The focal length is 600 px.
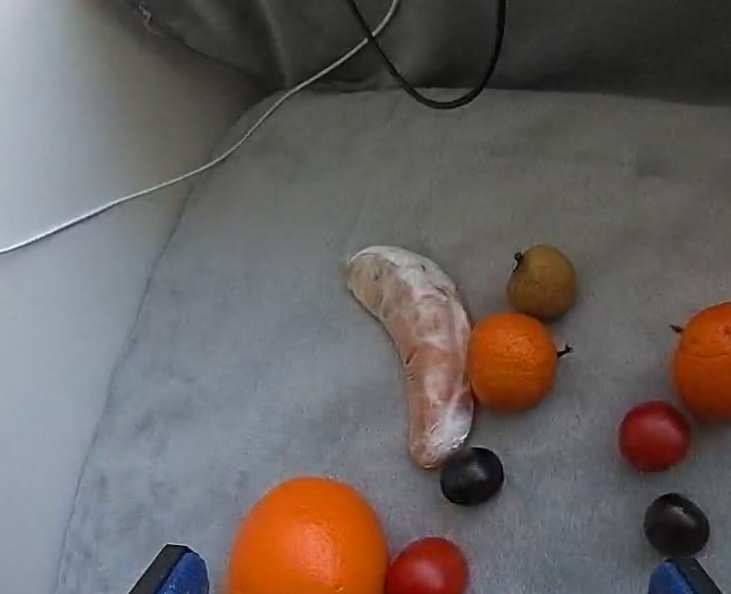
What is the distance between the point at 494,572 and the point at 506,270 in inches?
5.20

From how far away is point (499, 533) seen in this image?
0.727 ft

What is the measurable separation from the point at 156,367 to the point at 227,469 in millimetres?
105

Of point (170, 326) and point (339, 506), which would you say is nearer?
point (339, 506)

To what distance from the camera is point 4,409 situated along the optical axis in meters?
0.353

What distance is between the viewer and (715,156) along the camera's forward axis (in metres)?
0.232

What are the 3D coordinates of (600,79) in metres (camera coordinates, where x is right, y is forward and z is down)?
(0.120, 0.289, -0.119)

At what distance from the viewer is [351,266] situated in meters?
0.308

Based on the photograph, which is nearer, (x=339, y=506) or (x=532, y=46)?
(x=339, y=506)

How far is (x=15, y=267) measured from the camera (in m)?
0.352

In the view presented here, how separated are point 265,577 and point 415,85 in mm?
293

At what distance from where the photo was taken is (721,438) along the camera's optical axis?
0.619ft

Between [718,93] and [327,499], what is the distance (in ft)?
0.871

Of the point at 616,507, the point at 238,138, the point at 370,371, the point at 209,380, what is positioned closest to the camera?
the point at 616,507

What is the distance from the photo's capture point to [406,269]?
0.271 meters

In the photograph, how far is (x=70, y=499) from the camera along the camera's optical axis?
0.395 metres

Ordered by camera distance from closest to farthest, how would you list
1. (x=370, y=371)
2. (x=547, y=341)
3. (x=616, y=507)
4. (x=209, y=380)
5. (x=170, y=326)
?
(x=616, y=507) → (x=547, y=341) → (x=370, y=371) → (x=209, y=380) → (x=170, y=326)

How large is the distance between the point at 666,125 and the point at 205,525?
31.3 centimetres

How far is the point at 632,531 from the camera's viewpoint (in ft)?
0.634

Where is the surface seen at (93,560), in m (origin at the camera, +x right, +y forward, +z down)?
(-0.188, 0.350, 0.169)

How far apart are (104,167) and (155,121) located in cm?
5.1

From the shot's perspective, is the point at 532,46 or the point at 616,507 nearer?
the point at 616,507

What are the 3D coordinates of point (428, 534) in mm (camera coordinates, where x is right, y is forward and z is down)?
(26, 238, 99)
